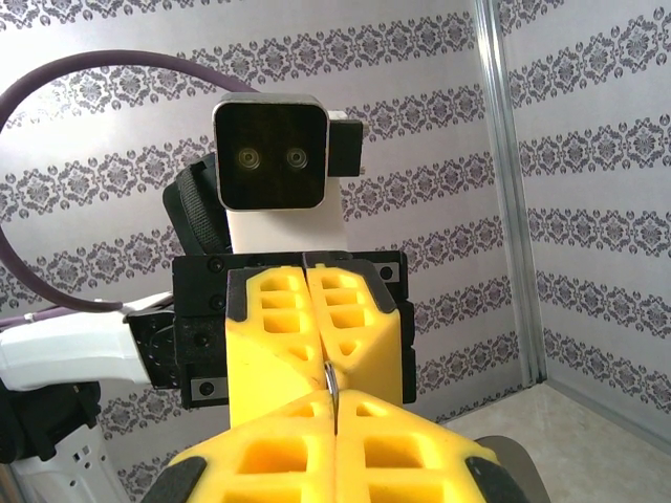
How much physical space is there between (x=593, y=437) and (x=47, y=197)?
3.260 ft

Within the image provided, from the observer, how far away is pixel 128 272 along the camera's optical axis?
69.9cm

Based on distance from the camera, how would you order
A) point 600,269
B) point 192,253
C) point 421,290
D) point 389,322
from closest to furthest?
point 389,322, point 192,253, point 600,269, point 421,290

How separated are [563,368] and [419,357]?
12.22 inches

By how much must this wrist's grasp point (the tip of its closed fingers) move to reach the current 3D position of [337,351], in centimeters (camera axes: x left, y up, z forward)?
(0.0, 1.1, 1.2)

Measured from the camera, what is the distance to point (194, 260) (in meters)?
0.16

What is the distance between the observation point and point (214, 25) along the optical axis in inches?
26.95

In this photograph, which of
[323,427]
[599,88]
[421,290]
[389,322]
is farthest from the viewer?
[421,290]

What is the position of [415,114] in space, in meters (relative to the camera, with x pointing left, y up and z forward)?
(-0.155, 0.274, 0.799)

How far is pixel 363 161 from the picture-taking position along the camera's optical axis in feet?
2.57

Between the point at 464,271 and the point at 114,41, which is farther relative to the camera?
the point at 464,271

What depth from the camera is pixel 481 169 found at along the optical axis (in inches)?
33.55

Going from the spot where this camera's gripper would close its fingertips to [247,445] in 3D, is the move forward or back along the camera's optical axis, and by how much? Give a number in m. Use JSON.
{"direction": "back", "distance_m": 0.025}

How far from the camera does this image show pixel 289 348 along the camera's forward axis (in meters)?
0.11

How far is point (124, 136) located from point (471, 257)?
69.5 centimetres

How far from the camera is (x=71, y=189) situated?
660 mm

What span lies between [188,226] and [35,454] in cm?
30.1

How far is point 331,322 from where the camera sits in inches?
4.65

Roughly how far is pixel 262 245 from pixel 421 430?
4.96 inches

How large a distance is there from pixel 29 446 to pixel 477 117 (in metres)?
0.86

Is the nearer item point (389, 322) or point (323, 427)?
point (323, 427)

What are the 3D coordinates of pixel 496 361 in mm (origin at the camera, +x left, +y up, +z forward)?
(-364, -238, 930)

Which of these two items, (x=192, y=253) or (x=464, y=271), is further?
(x=464, y=271)

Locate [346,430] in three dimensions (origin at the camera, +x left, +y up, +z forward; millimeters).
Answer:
(-2, -30, 72)

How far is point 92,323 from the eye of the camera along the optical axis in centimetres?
32.6

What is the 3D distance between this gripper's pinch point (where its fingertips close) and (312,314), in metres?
0.04

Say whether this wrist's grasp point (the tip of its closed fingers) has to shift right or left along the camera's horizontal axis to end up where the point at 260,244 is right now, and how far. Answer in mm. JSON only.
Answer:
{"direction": "left", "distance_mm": 34}
